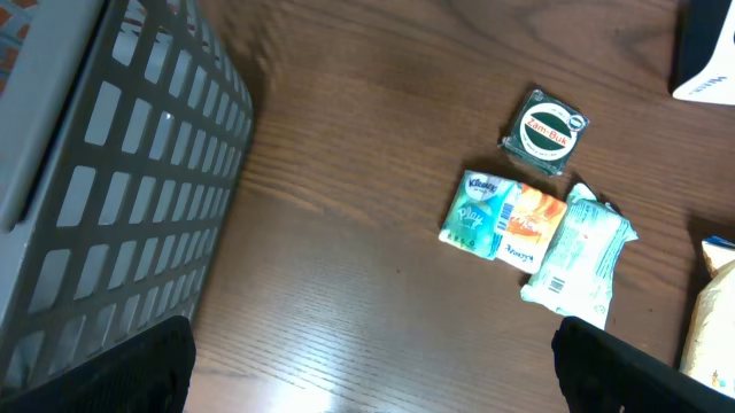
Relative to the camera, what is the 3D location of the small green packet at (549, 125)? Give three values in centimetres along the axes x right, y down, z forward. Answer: [17.3, -7.8, 35.8]
